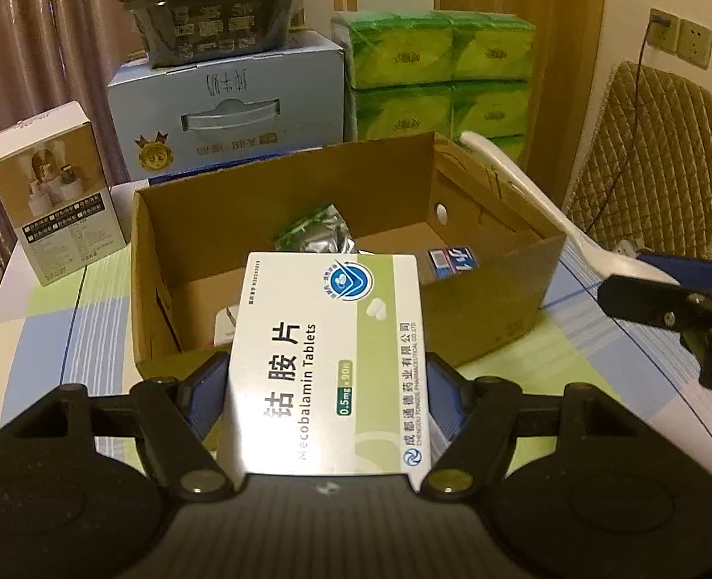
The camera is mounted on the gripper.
Where along the depth axis is the spot at pixel (175, 435), counting from the camera?
=> Roughly 7.1 cm from the viewpoint.
hey which is further back, the spot at pixel (68, 301) or the spot at pixel (628, 442)
=> The spot at pixel (68, 301), I'd say.
Estimate the depth separation of the spot at pixel (3, 109) relative to the spot at pixel (306, 73).
=> Looks like 54.4 cm.
What's the distance from my viewpoint to the spot at pixel (439, 345)?
=> It's about 34.1 cm away.
the depth at the spot at pixel (374, 105)?
=> That's 48.4 cm.
How far apart, point to point, are the spot at pixel (628, 442) and the spot at pixel (3, 109)?
=> I'd say 169.9 cm.
